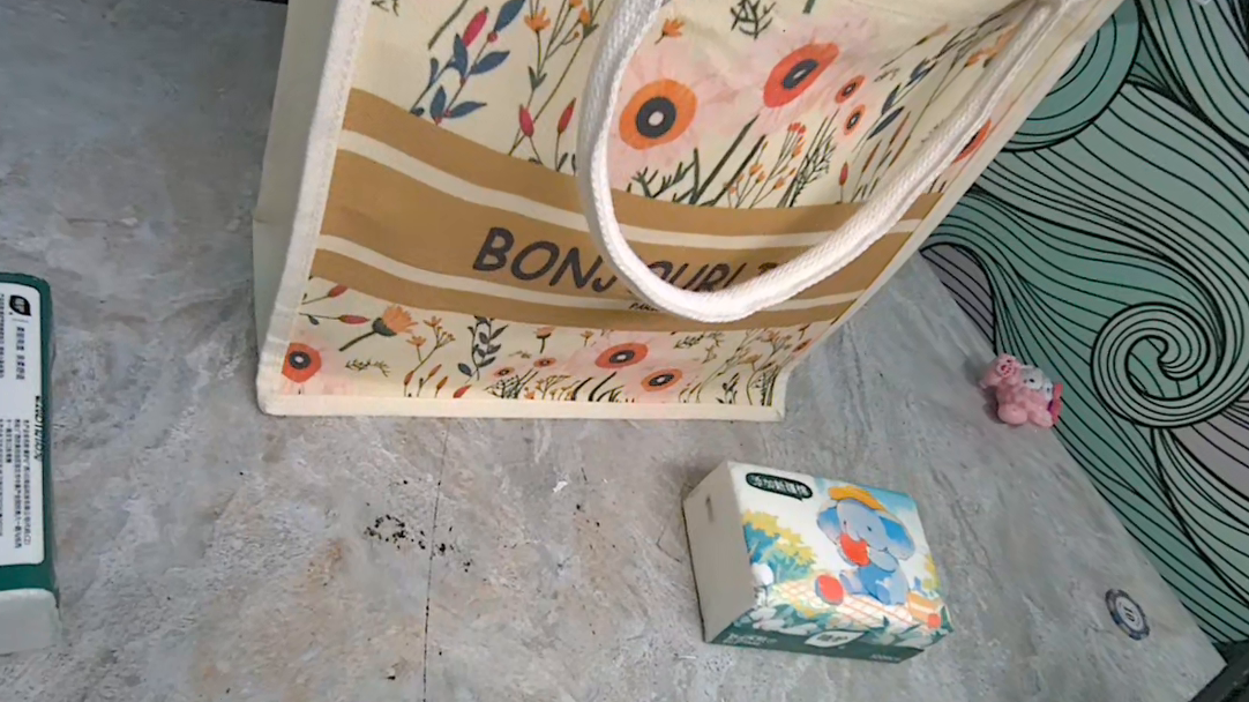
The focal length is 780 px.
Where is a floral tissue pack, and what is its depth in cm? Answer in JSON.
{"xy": [812, 558], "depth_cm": 43.1}
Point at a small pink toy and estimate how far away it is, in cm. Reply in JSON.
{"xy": [1027, 395], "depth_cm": 68.9}
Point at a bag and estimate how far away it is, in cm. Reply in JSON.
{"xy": [650, 82], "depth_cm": 29.2}
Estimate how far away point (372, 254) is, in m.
0.34
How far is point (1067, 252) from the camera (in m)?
0.78
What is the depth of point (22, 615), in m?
0.28
